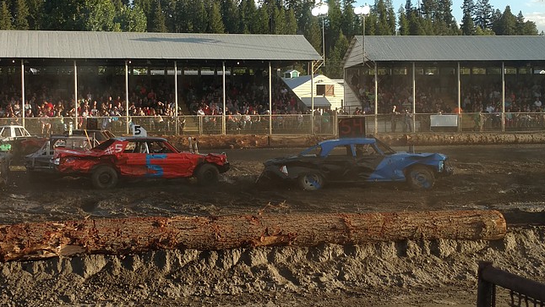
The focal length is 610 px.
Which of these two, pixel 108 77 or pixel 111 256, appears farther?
pixel 108 77

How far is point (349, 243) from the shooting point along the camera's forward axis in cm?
880

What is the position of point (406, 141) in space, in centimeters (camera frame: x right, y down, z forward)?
(628, -59, 2961)

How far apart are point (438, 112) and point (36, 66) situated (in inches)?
986

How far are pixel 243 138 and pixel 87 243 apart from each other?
20507 mm

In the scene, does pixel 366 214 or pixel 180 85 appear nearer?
pixel 366 214

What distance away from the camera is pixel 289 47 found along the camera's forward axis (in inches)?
1537

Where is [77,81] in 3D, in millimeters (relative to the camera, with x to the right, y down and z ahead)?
(-12213, -4483, 37247)

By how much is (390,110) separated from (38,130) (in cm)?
2229

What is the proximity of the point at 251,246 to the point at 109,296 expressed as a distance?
2125 mm

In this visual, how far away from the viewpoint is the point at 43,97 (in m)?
37.2

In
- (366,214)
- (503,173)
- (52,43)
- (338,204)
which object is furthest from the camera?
(52,43)

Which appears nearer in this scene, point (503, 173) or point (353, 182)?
point (353, 182)

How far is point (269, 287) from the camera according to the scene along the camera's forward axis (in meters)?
7.67

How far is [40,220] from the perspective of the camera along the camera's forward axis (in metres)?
11.6

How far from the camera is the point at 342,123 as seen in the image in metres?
18.8

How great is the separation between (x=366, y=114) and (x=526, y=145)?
31.7 feet

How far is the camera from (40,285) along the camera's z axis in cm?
731

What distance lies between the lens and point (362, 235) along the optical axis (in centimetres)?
884

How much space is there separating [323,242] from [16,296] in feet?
13.3

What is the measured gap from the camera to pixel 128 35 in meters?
38.8

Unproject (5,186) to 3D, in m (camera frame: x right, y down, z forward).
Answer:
(-6.87, 0.86, 15.32)

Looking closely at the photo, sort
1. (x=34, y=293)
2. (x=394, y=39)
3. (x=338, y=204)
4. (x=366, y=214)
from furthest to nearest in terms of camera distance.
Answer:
1. (x=394, y=39)
2. (x=338, y=204)
3. (x=366, y=214)
4. (x=34, y=293)
